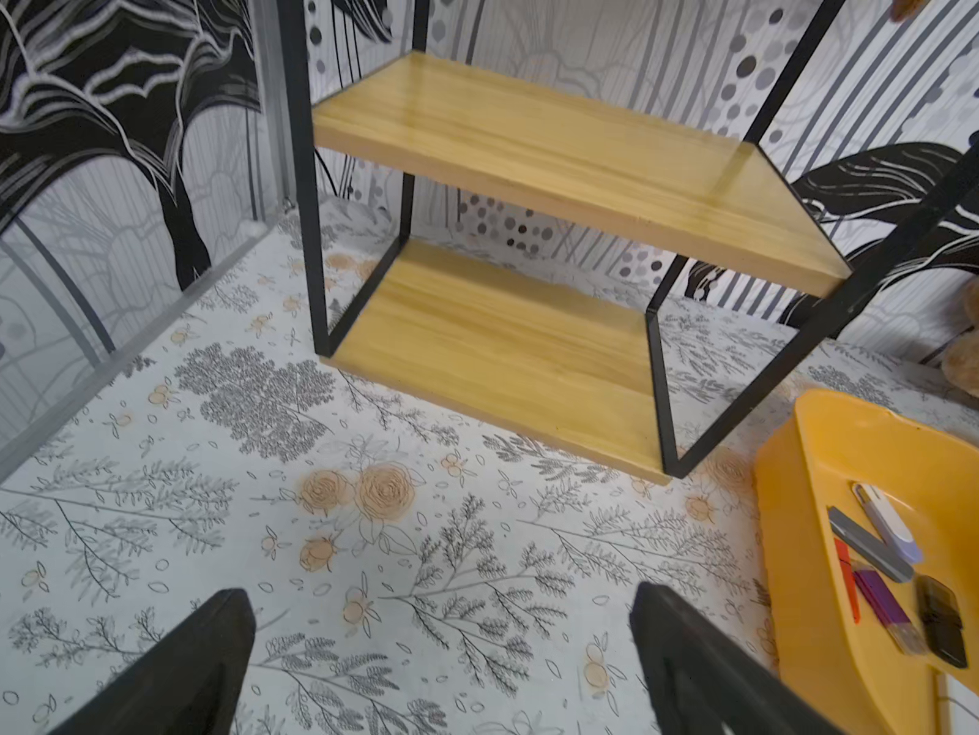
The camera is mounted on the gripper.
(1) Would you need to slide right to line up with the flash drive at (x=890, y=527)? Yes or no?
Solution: yes
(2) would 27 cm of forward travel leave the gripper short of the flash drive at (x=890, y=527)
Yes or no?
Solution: no
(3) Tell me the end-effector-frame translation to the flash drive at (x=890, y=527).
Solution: 33.9 cm right / 14.8 cm down / 16.1 cm forward
